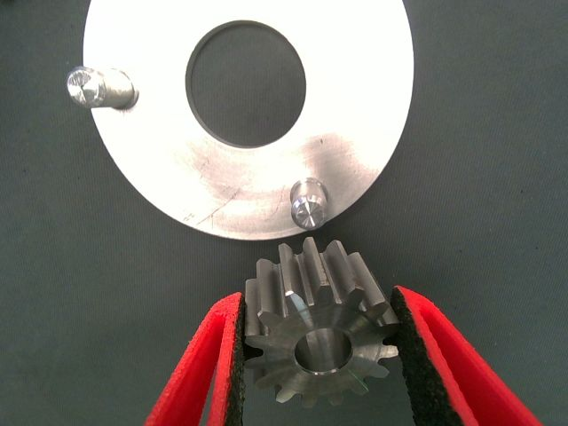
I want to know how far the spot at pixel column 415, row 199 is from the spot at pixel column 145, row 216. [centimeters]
13 centimeters
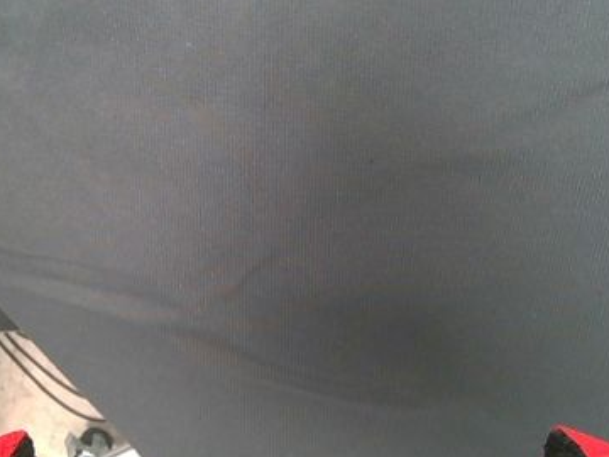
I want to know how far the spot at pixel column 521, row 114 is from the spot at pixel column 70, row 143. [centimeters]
14 centimeters
